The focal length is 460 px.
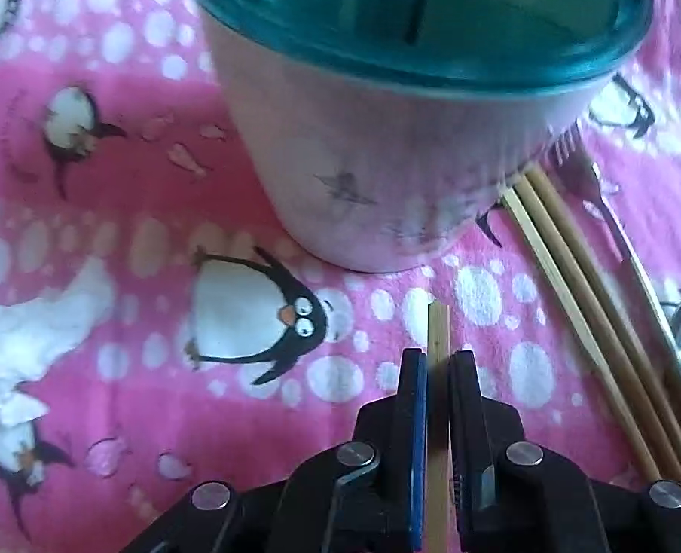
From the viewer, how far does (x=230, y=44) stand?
0.08 meters

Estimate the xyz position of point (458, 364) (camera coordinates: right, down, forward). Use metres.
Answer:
(0.029, 0.022, 0.112)

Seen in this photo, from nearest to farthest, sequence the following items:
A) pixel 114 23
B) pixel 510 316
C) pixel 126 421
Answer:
pixel 126 421 → pixel 510 316 → pixel 114 23

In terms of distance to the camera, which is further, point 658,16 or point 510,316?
point 658,16

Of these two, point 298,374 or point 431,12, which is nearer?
point 431,12

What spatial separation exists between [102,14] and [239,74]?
18.6 cm

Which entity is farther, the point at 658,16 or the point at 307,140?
the point at 658,16

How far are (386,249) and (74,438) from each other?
0.437 feet

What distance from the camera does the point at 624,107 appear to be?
0.711ft

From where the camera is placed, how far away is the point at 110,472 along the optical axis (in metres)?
0.14

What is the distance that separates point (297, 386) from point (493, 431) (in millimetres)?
84

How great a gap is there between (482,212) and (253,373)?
0.09 metres

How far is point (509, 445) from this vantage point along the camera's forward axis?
83 mm

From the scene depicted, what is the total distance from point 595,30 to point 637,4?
0.01 meters

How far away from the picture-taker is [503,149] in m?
0.09

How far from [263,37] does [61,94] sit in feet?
0.60

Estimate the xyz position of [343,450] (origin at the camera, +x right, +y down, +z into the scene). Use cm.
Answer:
(0.0, 3.3, 8.4)

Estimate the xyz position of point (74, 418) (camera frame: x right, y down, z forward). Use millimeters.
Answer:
(-100, 52, 146)

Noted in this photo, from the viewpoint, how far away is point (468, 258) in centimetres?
18.0

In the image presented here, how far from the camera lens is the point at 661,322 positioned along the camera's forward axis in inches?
6.56

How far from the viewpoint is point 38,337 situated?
0.454 ft

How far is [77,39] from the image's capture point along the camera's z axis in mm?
197

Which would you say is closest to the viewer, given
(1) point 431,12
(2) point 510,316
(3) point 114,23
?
(1) point 431,12
